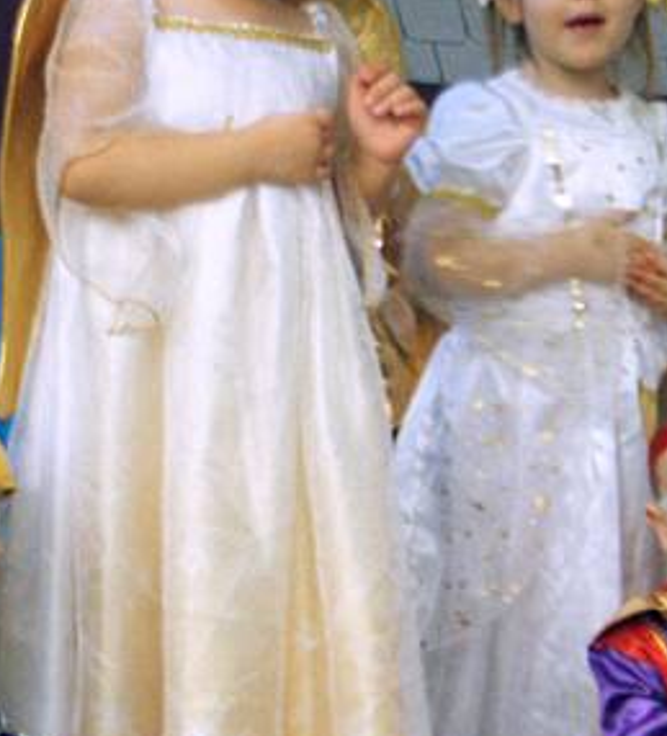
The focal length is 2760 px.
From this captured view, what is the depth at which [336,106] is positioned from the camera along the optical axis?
282cm

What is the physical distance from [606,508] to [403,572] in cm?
34

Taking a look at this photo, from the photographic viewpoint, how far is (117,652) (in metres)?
2.64

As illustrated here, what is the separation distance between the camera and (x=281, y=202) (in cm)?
271

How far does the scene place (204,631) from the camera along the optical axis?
2610 mm

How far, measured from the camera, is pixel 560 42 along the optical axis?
308 centimetres

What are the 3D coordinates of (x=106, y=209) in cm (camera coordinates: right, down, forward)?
(-22, -15, 269)

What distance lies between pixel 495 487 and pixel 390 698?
1.35ft

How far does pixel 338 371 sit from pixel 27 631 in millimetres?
392

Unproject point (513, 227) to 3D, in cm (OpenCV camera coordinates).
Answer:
(20, -15, 302)

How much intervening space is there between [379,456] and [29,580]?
1.18 ft

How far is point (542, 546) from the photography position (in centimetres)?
300

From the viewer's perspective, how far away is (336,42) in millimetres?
2862

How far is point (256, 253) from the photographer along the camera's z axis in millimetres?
2696

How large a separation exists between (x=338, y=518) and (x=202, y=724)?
241 millimetres

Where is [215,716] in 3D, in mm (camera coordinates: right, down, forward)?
(-111, 327, 2602)

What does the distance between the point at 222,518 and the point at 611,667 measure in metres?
0.41

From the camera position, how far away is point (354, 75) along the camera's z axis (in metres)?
2.81
